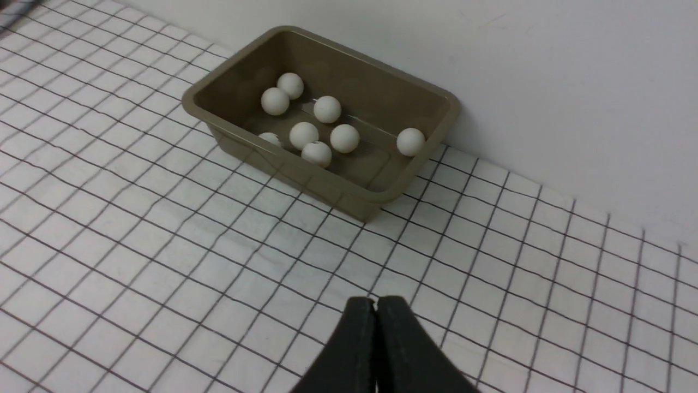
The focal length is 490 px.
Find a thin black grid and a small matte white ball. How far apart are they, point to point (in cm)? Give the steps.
Thin black grid: at (488, 230), depth ≈ 62.7 cm
Small matte white ball: at (275, 97), depth ≈ 65.8 cm
Gap across the image ≈ 32.6 cm
Depth gap = 65.8 - 62.7 = 3.1 cm
Distance = sqrt(gap across the image^2 + depth gap^2) = sqrt(32.6^2 + 3.1^2) = 32.7 cm
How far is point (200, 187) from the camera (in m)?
0.613
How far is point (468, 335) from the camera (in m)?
0.538
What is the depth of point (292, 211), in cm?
62.7
